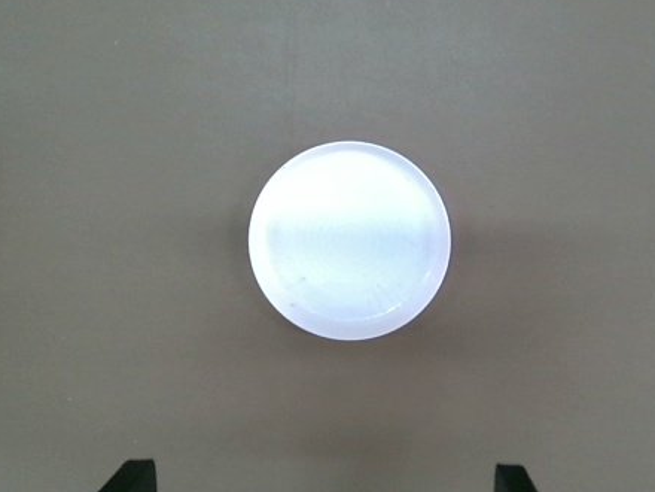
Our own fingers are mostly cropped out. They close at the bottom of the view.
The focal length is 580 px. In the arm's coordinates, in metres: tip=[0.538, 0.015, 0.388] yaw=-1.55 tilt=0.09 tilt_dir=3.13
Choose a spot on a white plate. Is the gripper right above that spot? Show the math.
White plate: pixel (350, 228)
Going straight down, the gripper lands at: (354, 247)
Offset right in the picture ≈ -0.003 m
Offset up in the picture ≈ 0.018 m
Picture right, in the arm's axes = (cos(yaw), sin(yaw)) = (cos(-1.55), sin(-1.55)) = (0.021, -1.000)
Picture up, in the arm's axes = (-sin(yaw), cos(yaw)) = (1.000, 0.021)
Move = offset right × picture right + offset up × picture up = -0.003 × (0.021, -1.000) + 0.018 × (1.000, 0.021) = (0.018, 0.003) m
New position = tip + move = (0.538, 0.015) + (0.018, 0.003) = (0.556, 0.018) m
Length of the move = √(0.018² + 0.003²) = 0.018 m
Lined up (within 0.02 m)? 0.018 < 0.02, so yes
